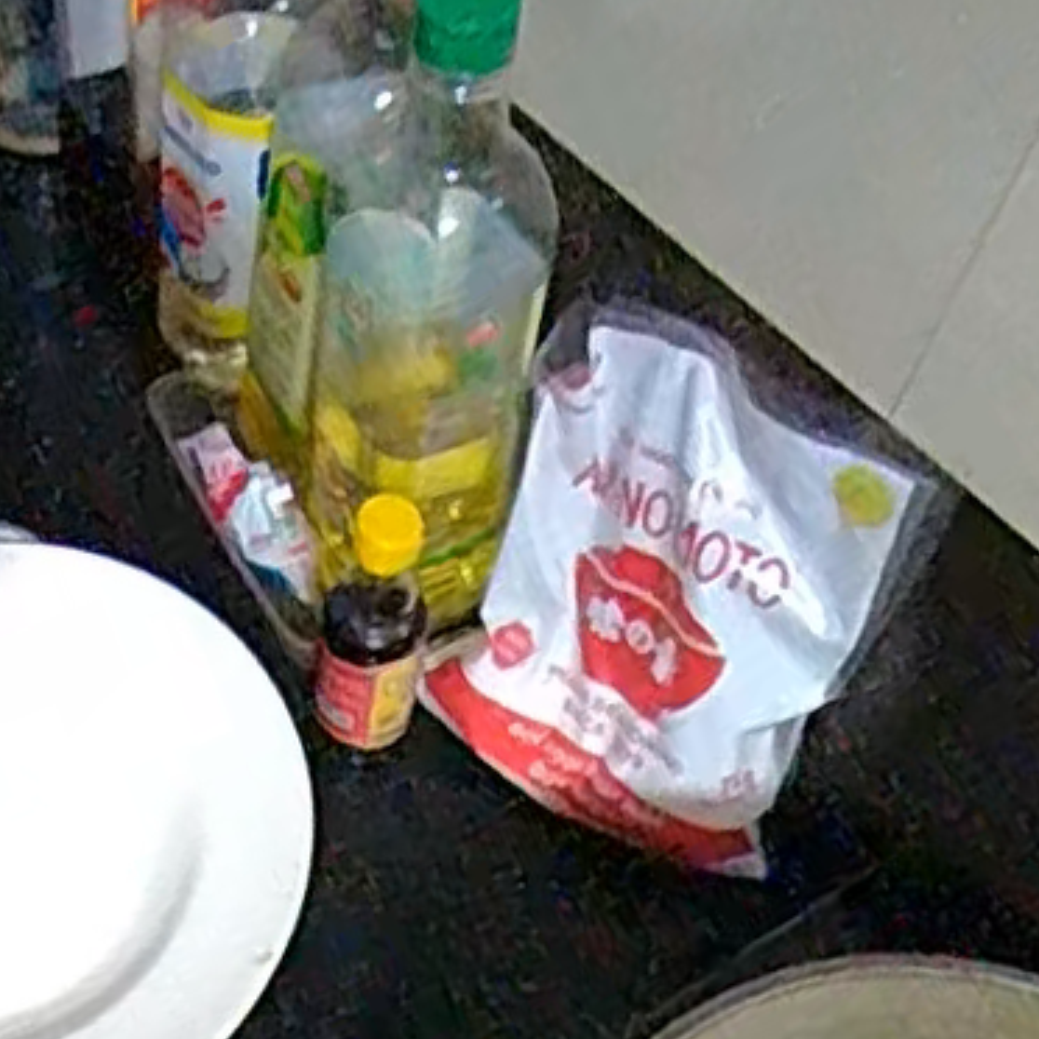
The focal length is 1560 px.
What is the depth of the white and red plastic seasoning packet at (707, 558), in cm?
58.4
